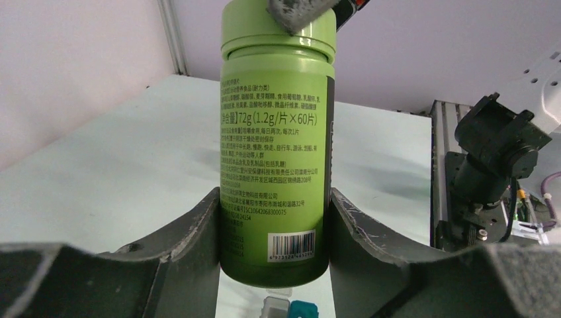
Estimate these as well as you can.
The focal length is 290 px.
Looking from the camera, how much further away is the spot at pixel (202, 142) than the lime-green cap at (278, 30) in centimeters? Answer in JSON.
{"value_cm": 45.7}
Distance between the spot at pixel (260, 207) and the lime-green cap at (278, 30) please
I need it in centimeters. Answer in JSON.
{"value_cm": 6.6}
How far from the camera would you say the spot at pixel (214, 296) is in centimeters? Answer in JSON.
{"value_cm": 11.0}
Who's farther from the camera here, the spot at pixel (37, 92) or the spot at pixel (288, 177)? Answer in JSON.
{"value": "spot at pixel (37, 92)"}
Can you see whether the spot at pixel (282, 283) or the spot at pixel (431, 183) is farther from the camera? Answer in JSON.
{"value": "spot at pixel (431, 183)"}
